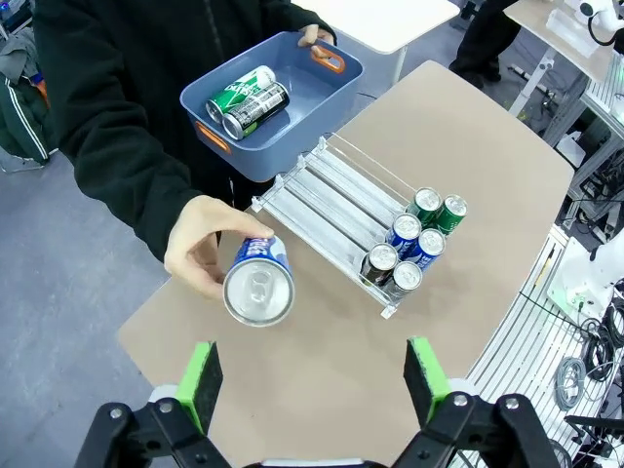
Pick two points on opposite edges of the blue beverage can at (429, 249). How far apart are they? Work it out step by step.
Actual span ≈ 4.7 cm
Edges: (417, 242), (439, 256)
Span in pixels = √((439 − 417)² + (256 − 242)²) = 26 px
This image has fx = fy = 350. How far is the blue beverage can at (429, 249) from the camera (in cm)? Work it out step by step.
Depth = focal length × actual span / span in pixels = 350 × 4.7 / 26 = 63.3 cm
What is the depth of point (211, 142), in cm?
54.1
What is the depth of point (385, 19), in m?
1.09
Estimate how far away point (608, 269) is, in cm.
68.1
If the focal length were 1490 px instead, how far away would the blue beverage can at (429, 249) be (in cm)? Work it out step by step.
Depth = focal length × actual span / span in pixels = 1490 × 4.7 / 26 = 269.3 cm
